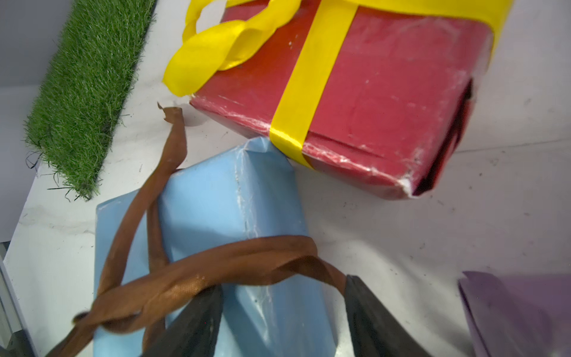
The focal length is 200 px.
Is the yellow ribbon @ (215, 50) rightward of where the gripper currently is? No.
Is the dark red box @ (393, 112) further left than the gripper is? No.
Please report the up or down distance, in the wrist camera image, between the gripper's pointing line and the yellow ribbon @ (215, 50). Use cm. Roughly is fine. Up by 9 centimetres.
The brown ribbon @ (131, 306): left or right of the hand? Left.
camera view, up or down, to get the fingers pointed at the dark red box Up.
